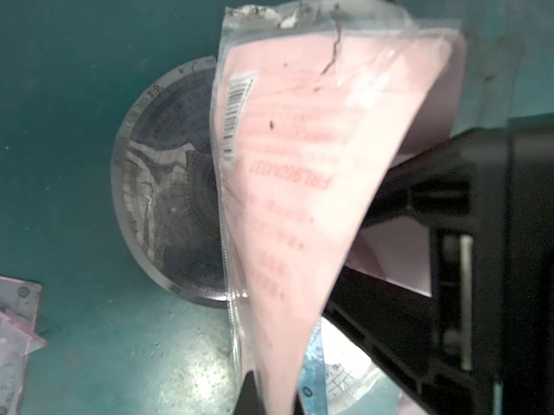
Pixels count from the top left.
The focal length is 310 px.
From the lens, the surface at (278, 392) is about 7.1 centimeters away.
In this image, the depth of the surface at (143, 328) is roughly 12.7 centimeters.
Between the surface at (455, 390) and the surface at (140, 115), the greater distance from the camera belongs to the surface at (140, 115).
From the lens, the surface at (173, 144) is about 12.3 centimeters away.
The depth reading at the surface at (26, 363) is 12.0 centimeters.
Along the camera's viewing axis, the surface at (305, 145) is 7.4 centimeters out.
